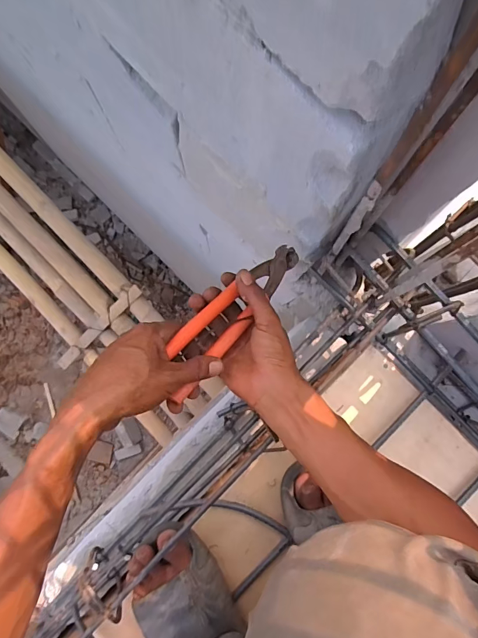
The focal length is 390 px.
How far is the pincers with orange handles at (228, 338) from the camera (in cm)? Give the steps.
Edges: (297, 254), (172, 398)
Actual span ≈ 20.5 cm
Span in pixels = √((297 - 172)² + (398 - 254)²) = 191 px
Depth = focal length · actual span / span in pixels = 390 · 20.5 / 191 = 41.9 cm
